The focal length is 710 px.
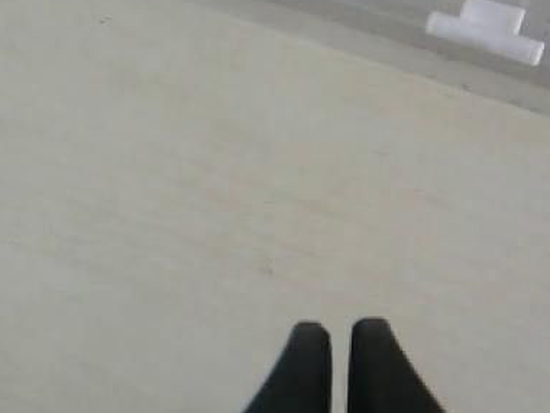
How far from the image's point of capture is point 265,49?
226 millimetres

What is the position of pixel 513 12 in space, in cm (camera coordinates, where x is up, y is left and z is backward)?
(4.9, -6.0, -17.4)

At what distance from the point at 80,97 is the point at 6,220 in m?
0.044

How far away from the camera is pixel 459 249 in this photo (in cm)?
19.8

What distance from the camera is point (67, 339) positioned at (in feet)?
0.700

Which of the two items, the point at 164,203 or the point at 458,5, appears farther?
the point at 164,203

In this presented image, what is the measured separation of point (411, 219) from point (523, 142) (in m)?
0.040

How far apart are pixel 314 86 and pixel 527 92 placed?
0.064 m

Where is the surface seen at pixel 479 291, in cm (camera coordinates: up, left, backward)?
(-2.4, -5.7, -19.4)

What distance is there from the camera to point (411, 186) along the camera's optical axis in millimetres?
206

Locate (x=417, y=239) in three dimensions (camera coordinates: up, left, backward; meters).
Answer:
(-0.010, -0.041, -0.201)

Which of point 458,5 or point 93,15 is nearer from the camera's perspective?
point 458,5

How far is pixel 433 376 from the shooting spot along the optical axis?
191 mm

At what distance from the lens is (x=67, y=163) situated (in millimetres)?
229

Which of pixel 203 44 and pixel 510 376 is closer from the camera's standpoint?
pixel 510 376

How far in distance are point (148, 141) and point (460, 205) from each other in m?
0.098

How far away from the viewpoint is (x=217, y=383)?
0.661 ft

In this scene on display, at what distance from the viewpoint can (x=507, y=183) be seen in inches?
7.90

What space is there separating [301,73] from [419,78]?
37 millimetres

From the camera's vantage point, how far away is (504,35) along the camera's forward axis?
17.3 cm
